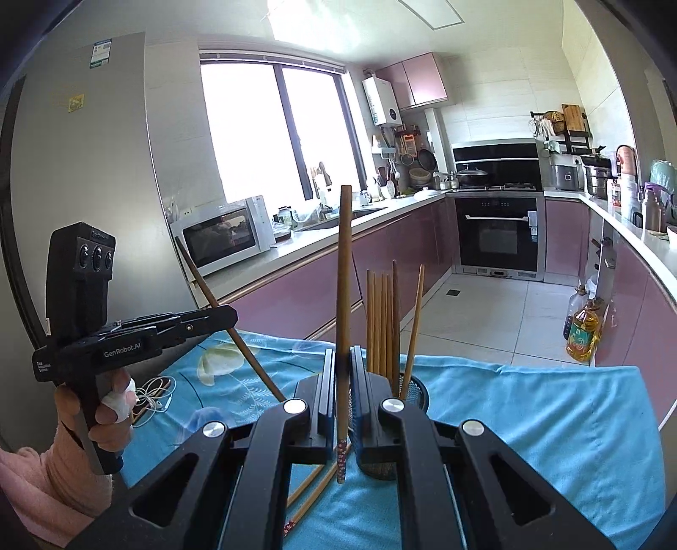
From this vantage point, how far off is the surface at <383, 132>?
Approximately 221.3cm
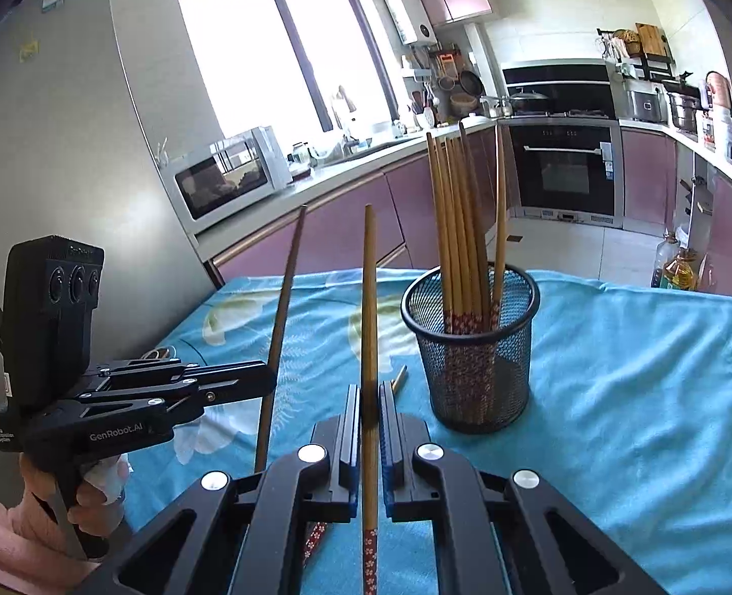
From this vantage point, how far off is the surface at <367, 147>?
Approximately 169.3cm
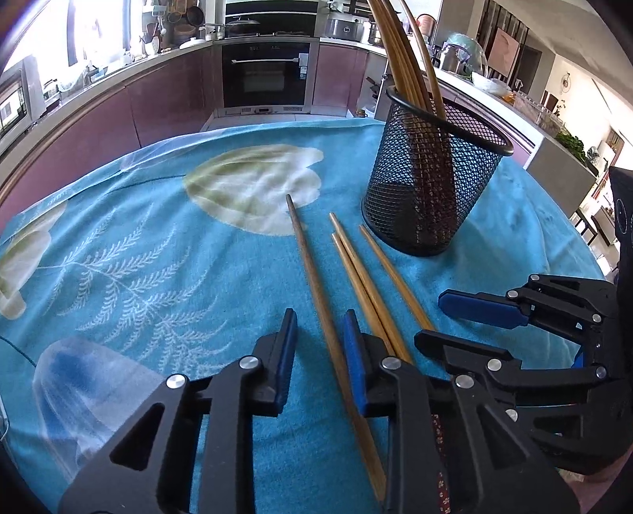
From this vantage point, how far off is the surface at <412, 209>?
Approximately 14.5cm
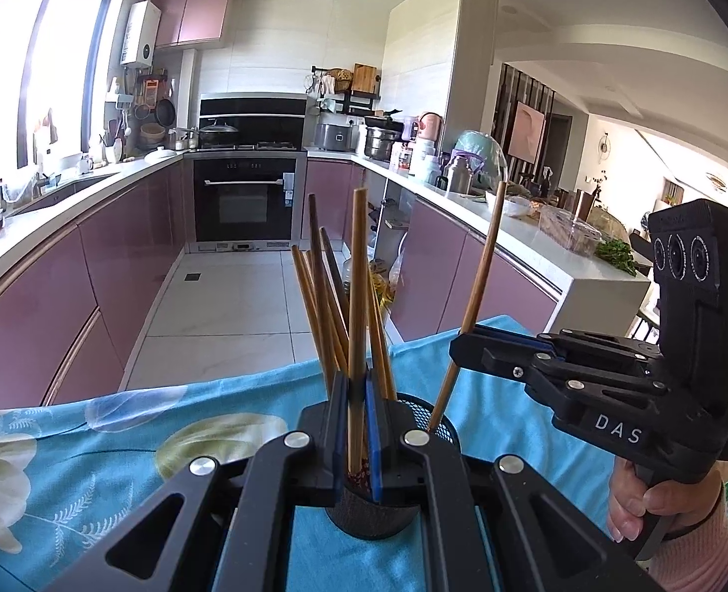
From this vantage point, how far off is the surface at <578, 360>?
Approximately 14.1cm
